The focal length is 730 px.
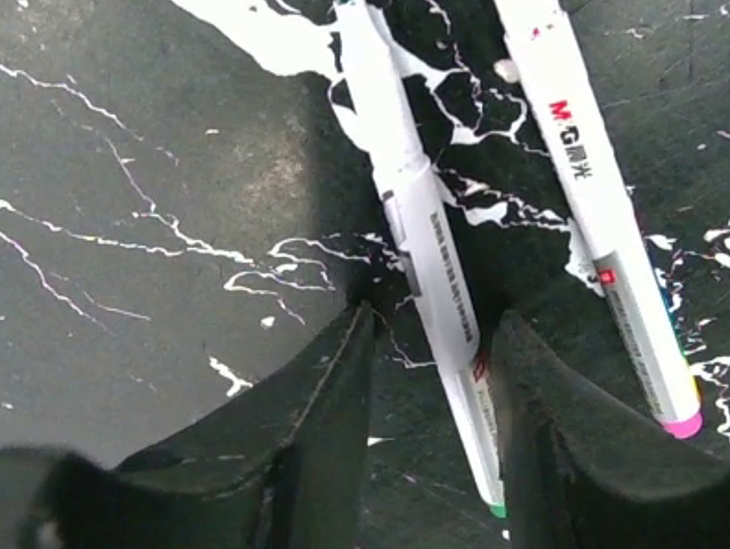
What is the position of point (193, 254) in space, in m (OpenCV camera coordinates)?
(-0.032, -0.004, 0.142)

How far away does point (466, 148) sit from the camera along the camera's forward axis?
0.403 ft

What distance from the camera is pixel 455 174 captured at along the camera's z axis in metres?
0.126

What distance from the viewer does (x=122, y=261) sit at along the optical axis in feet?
0.474

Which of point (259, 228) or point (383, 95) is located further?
point (259, 228)

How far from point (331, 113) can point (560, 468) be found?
0.074 meters

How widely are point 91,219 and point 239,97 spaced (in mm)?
40

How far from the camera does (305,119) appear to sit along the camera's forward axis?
122 mm

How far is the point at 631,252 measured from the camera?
4.84 inches

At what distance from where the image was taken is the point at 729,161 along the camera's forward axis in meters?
0.120

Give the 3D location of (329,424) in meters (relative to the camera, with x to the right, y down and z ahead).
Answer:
(-0.004, 0.018, 0.090)

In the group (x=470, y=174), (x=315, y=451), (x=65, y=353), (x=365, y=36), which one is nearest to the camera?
(x=315, y=451)

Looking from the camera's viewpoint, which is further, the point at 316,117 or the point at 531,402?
the point at 316,117

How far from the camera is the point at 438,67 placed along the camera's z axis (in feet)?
0.373

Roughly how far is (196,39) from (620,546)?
0.096 meters

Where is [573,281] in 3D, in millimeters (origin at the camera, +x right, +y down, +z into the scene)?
(41, 1, 140)

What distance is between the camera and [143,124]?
0.410 feet

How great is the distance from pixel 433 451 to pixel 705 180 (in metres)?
0.091

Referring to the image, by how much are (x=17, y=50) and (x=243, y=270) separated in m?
0.054

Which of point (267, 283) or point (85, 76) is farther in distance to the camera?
point (267, 283)

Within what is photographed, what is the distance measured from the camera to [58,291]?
0.495ft

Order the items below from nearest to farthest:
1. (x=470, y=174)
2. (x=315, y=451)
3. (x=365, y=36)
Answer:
(x=315, y=451)
(x=365, y=36)
(x=470, y=174)
